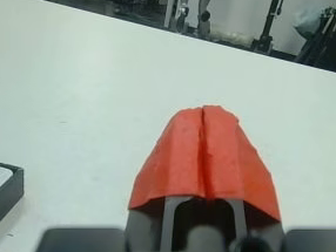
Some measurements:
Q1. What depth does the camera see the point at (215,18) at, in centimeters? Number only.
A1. 300.7

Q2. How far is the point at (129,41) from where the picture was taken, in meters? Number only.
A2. 0.556

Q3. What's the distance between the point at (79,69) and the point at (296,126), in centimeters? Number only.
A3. 26.0

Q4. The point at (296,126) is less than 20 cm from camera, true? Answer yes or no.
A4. no

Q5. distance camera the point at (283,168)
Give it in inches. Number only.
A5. 12.0

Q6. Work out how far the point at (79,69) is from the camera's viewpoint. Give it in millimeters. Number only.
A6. 424

